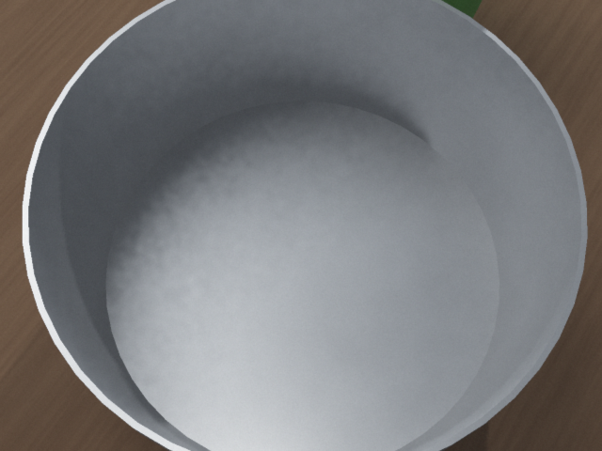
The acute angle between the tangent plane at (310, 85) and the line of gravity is 14°.
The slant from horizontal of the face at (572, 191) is 90°.
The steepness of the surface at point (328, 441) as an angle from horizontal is 0°.
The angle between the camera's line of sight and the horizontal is 67°.
